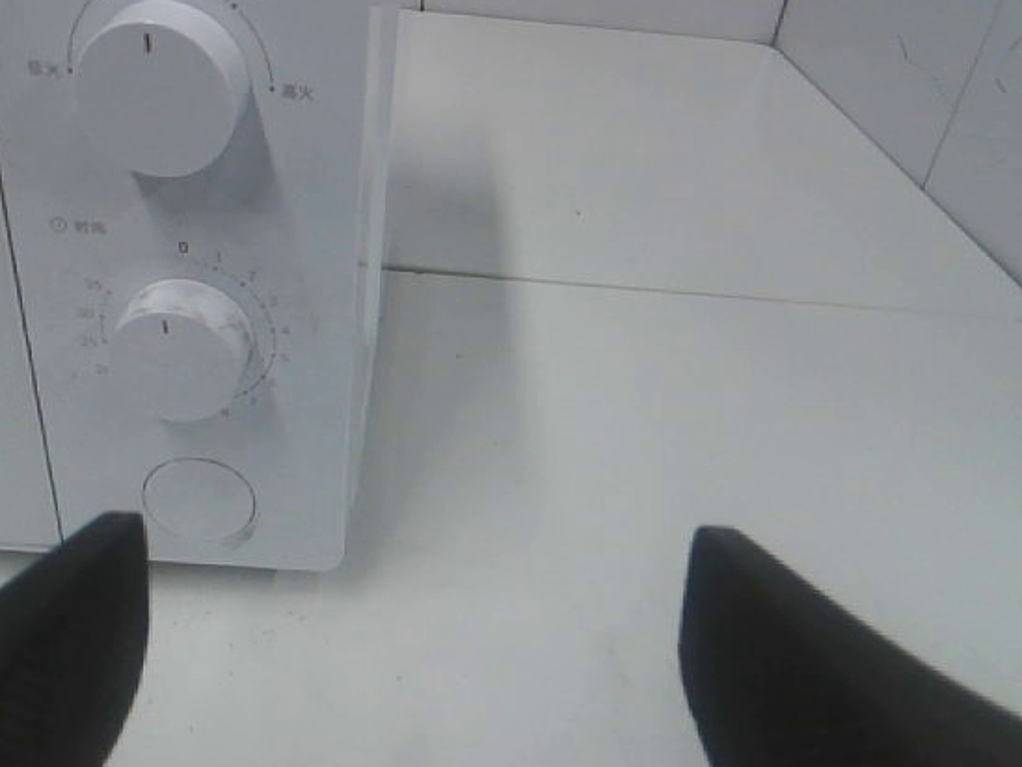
If you crop this photo from the top edge downward, is the timer dial the last of the two to be cut away, compared with the round button at x=200, y=503?
Answer:
no
Which is safer from a crop that removes the bottom part of the photo, the round button at x=200, y=503 or the timer dial?
Answer:
the timer dial
To bring the round button at x=200, y=503 to the middle of the view, should the image content be dragged right or left?
Answer:
right
